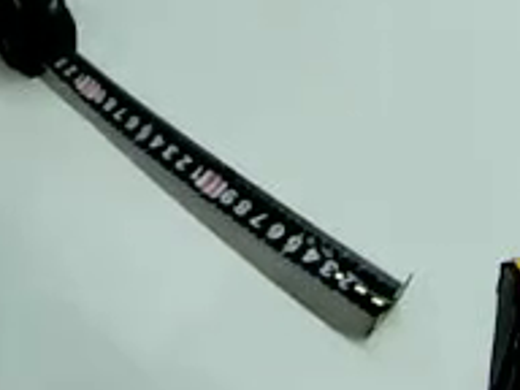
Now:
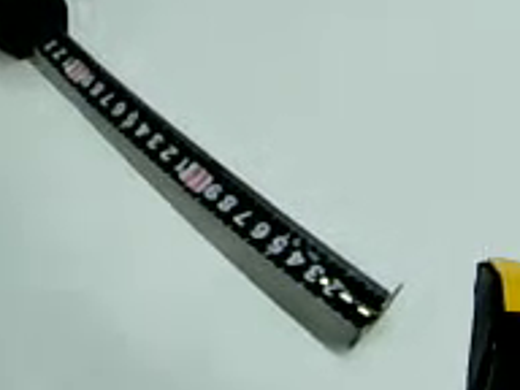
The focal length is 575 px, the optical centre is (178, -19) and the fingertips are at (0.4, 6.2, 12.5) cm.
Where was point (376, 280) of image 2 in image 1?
[388, 272]
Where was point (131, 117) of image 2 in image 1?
[145, 130]
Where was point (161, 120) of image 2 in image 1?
[175, 132]
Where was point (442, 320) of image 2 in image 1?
[450, 310]
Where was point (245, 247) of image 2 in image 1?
[261, 247]
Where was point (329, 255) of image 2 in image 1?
[342, 252]
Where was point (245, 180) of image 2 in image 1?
[259, 185]
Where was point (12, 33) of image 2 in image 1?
[22, 52]
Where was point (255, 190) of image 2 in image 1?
[270, 195]
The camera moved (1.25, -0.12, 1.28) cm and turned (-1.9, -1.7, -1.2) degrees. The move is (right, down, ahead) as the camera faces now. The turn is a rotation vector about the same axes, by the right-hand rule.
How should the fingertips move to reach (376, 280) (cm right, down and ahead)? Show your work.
Match in image 1: (388, 272)
Lens distortion: too large to triangulate
Estimated depth ≈ 20.4 cm
Right of the camera ≈ 8.2 cm
Down from the camera ≈ 12.3 cm
From the fingertips = (right, down, depth) − fingertips = (8.2, 12.3, 20.4) − (0.4, 6.2, 12.5) = (7.8, 6.1, 7.9) cm
Between the fingers? no
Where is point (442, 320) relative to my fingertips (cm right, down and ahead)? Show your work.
Match in image 1: (450, 310)
Lens distortion: large, but it mostly cancels out here
Without the rotation = (450, 310) rotated by (1.9, 1.7, 1.2) degrees = (459, 295)
Parallax in y = 295 − 320 = -25 px
Pixels from centre = 295 − (-19) = 314 px
Depth = (focal length × move down − pixels from centre × move ahead) ÷ parallax = (575 × (-0.12) − 314 × 1.28) ÷ (-25) = (-69 − 401.92) ÷ (-25) = -470.92 ÷ (-25) = 18.8 cm
Right of the camera ≈ 10.9 cm
Down from the camera ≈ 14.0 cm
From the fingertips = (right, down, depth) − fingertips = (10.9, 14.0, 18.8) − (0.4, 6.2, 12.5) = (10.5, 7.8, 6.3) cm
Between the fingers? no
